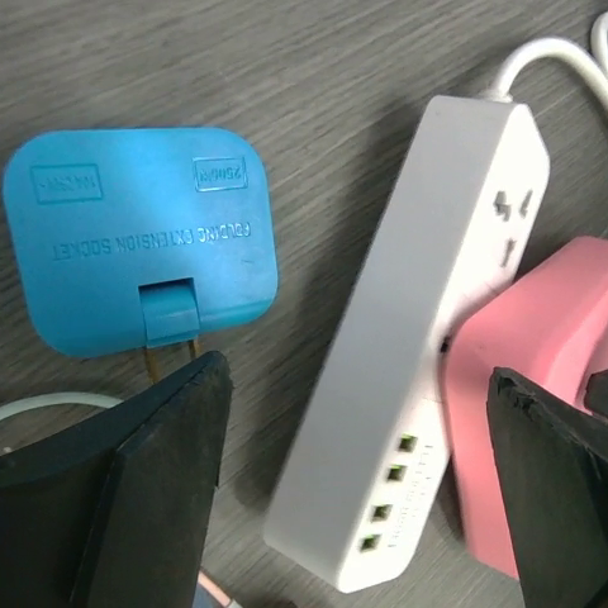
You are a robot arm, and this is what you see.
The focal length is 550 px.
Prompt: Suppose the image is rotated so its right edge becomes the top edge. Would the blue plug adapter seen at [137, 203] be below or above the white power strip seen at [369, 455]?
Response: Below.

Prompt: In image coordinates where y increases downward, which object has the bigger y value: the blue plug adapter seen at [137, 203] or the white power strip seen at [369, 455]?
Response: The white power strip.

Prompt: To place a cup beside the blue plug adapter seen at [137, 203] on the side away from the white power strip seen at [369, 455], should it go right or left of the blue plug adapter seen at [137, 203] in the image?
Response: Left.

